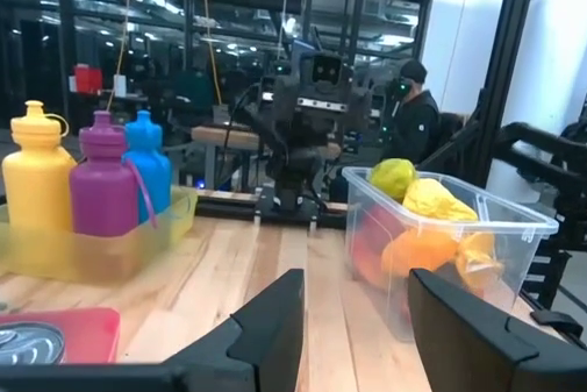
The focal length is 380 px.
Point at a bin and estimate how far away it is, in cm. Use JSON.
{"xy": [399, 240], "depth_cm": 41.3}
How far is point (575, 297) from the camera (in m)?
2.666
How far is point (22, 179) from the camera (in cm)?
43.8
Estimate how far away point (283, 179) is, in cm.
72.6
